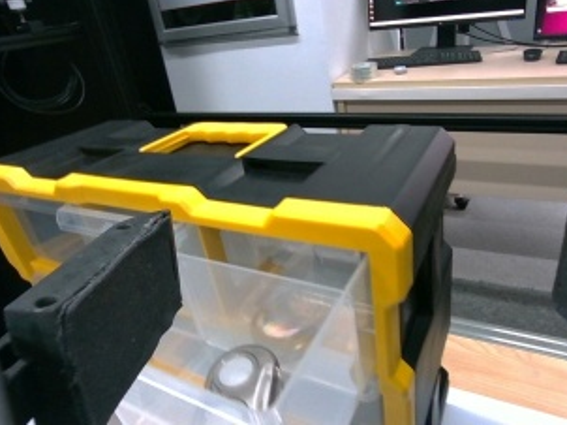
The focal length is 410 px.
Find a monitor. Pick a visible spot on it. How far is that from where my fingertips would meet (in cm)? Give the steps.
Where the fingertips would meet: at (362, 222), depth ≈ 11.2 cm
Monitor: at (447, 0), depth ≈ 149.7 cm
Forward = object depth - fingertip depth = 149.7 - 11.2 = 138.5 cm
Right of the fingertips ≈ 42.6 cm
Down from the fingertips ≈ -73.5 cm
Straight-line distance = sqrt(forward^2 + right^2 + down^2) = sqrt(138.5^2 + 42.6^2 + (-73.5)^2) = 162.5 cm
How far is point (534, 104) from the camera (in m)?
1.198
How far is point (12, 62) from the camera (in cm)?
121.5
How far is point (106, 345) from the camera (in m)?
0.068
